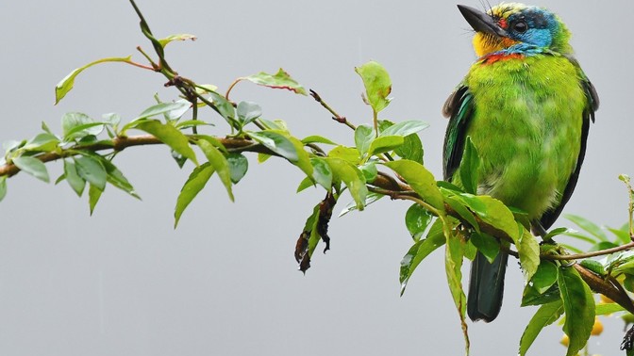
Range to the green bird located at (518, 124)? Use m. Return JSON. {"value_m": 0.975}
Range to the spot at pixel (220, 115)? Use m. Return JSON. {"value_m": 0.644}
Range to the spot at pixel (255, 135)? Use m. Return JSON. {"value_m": 0.636}
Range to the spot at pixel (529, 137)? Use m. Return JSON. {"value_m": 0.974}
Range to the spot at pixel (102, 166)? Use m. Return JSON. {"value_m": 0.619}
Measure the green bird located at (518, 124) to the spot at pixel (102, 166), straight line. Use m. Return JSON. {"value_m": 0.400}
